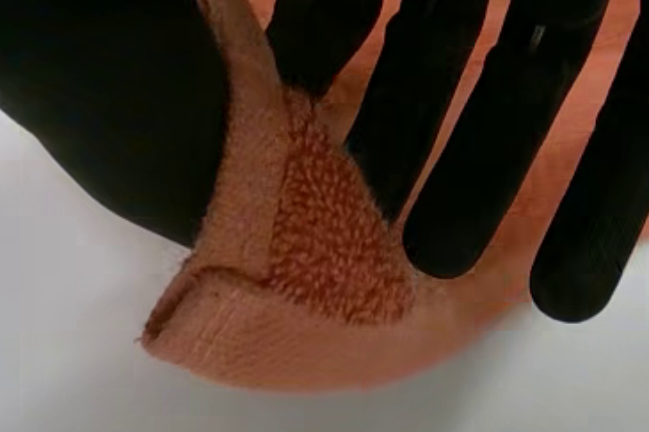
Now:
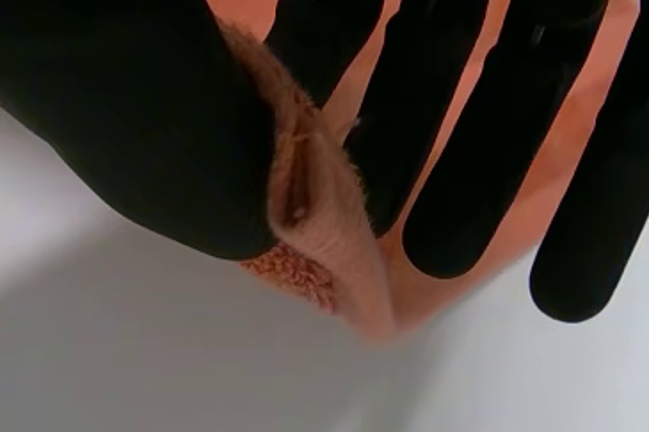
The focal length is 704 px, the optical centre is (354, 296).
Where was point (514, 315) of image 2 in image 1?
out of view
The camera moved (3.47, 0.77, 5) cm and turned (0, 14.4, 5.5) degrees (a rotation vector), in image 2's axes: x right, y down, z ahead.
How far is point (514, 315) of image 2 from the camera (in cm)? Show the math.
Match in image 1: out of view, so can't triangulate
Depth by eye ≈ 24.3 cm
